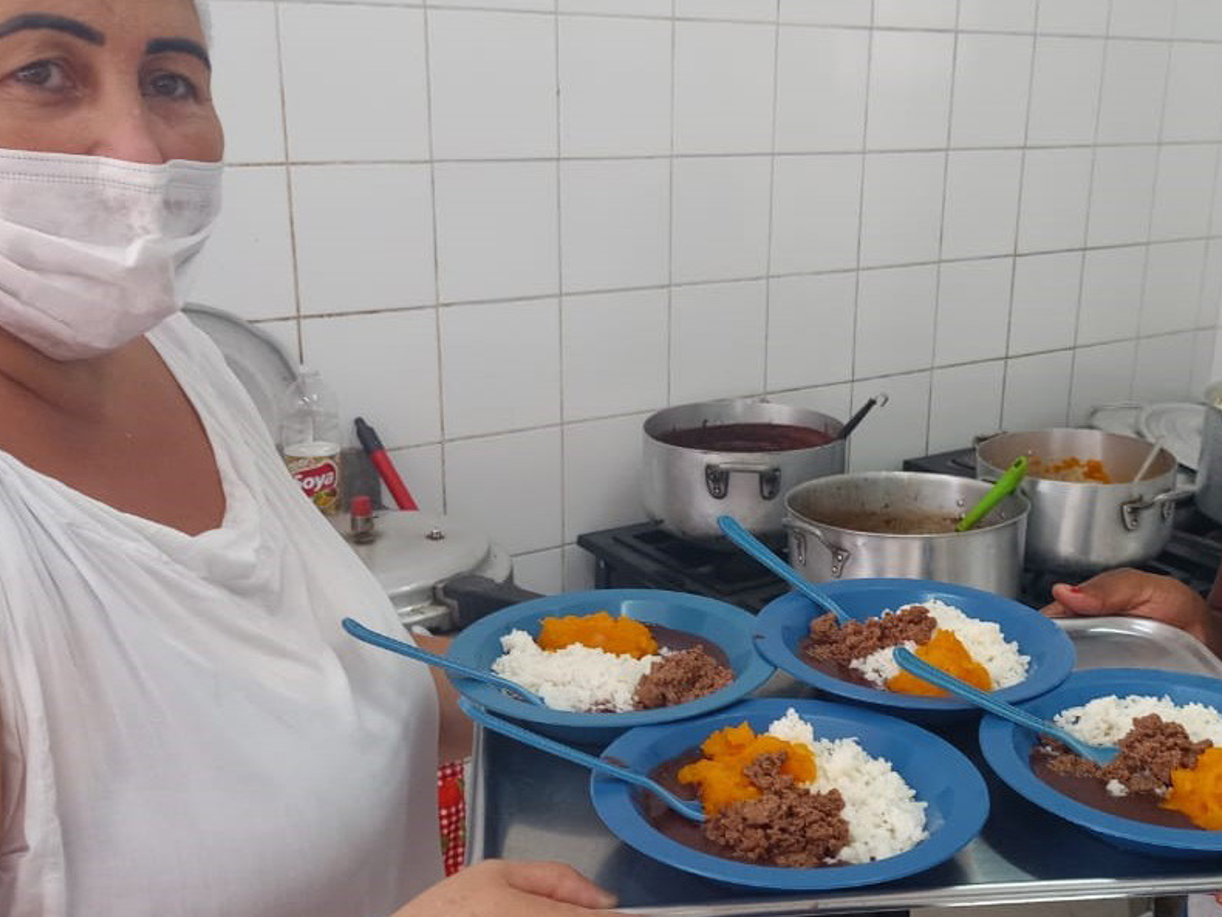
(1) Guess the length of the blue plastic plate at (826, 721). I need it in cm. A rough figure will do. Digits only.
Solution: 23
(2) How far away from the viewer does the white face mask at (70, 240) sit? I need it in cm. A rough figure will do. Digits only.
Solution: 83
